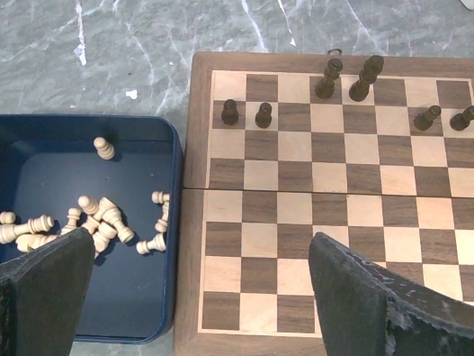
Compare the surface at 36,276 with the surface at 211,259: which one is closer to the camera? the surface at 36,276
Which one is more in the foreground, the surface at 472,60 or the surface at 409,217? the surface at 409,217
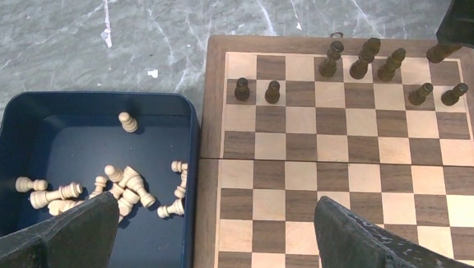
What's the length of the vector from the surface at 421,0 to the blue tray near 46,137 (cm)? 46.9cm
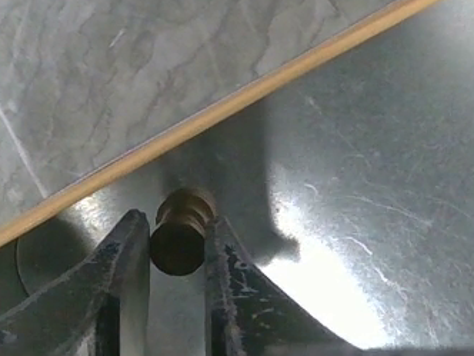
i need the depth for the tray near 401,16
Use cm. 11.7cm
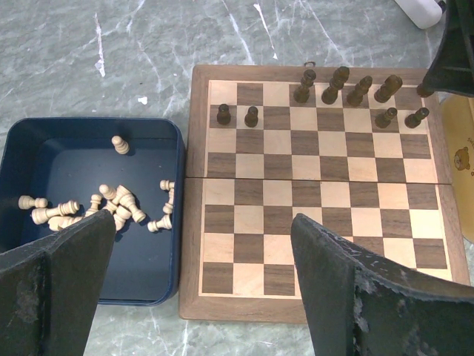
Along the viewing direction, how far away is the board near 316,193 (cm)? 34.8cm
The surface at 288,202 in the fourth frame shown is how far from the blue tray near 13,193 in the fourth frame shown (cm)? 29.6cm
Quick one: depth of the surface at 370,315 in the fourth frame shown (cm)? 7.6cm
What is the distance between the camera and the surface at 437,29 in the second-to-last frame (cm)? 16.7cm
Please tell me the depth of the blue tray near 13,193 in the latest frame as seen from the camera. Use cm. 32.7cm
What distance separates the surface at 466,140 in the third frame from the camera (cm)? 17.3cm
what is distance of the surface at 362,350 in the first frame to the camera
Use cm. 9.6cm
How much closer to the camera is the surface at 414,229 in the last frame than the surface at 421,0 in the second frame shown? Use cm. 10.6cm
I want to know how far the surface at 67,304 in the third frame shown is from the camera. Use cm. 8.9cm
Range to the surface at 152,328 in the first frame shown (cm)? 33.3cm
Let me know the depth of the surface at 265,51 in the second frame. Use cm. 39.4cm
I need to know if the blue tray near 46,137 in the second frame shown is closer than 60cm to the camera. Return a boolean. true
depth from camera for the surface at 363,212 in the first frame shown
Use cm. 34.5cm
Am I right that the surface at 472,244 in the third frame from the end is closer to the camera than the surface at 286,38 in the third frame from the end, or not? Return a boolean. true
